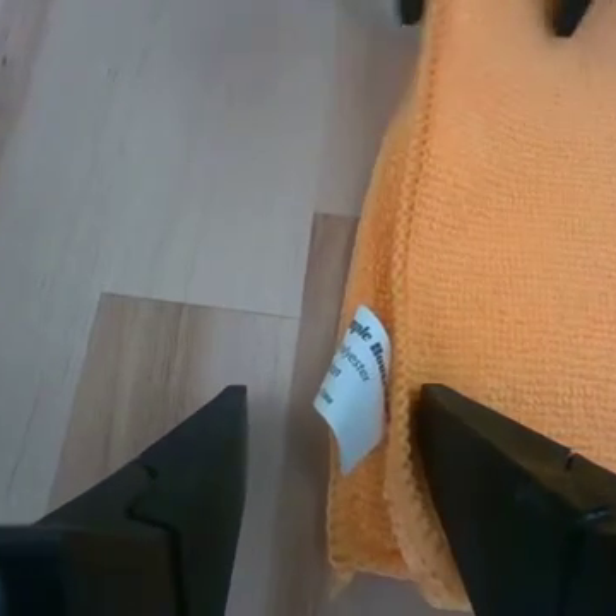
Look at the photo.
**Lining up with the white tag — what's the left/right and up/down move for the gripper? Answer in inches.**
Right by 0.1 inches, then up by 0.3 inches.

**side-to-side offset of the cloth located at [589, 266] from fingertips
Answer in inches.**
Right by 2.1 inches.

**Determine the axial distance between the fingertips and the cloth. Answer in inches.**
0.6 inches.

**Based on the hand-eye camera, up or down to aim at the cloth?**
Up.

